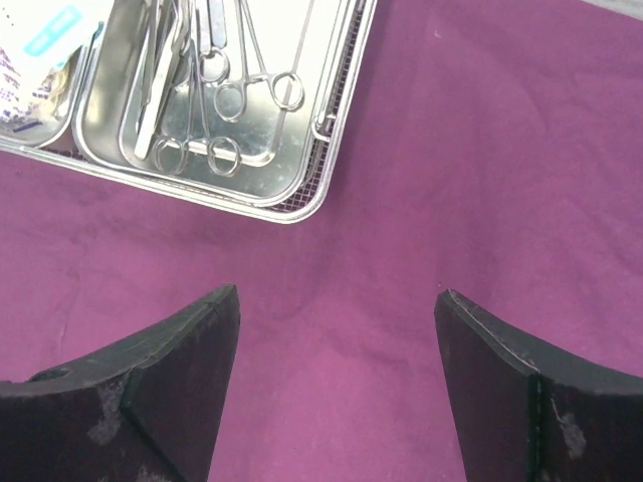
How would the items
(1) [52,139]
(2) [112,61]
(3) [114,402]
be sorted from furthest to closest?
(2) [112,61] → (1) [52,139] → (3) [114,402]

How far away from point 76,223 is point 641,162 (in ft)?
1.44

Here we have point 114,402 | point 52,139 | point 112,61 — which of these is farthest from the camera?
point 112,61

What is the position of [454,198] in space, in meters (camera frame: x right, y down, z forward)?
(0.102, -0.033, 0.327)

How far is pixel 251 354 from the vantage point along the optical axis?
0.33m

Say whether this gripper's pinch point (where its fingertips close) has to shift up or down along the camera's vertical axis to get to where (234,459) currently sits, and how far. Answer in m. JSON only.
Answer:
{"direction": "down", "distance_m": 0.147}

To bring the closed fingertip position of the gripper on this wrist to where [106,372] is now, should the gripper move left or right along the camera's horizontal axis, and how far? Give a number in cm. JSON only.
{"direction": "left", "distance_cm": 4.3}

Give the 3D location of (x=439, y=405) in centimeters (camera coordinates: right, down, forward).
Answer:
(9.0, 12.5, 32.4)

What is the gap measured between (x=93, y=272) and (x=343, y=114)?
0.23m

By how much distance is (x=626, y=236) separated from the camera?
319 mm

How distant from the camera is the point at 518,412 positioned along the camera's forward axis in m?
0.08

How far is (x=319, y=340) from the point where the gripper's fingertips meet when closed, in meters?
0.19

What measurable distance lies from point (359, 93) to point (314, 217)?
0.10 meters

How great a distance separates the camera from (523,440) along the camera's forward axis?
7.6 centimetres

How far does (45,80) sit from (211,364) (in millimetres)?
298

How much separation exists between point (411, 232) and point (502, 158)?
0.09 metres

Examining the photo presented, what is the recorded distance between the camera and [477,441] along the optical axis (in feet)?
0.34

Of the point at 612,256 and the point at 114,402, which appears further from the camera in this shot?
the point at 612,256

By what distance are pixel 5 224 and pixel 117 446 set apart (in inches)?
13.77

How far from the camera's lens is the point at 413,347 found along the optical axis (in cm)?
32.6

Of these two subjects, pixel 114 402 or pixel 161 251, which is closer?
pixel 114 402

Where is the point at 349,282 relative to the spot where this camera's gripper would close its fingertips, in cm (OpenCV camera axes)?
(1.7, 1.2, 18.1)

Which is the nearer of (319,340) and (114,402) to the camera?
(114,402)

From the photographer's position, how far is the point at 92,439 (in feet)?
0.21

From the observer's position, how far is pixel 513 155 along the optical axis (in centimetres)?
32.5

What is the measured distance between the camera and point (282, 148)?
333mm

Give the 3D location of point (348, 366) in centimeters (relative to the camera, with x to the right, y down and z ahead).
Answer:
(2.1, 9.5, 32.9)
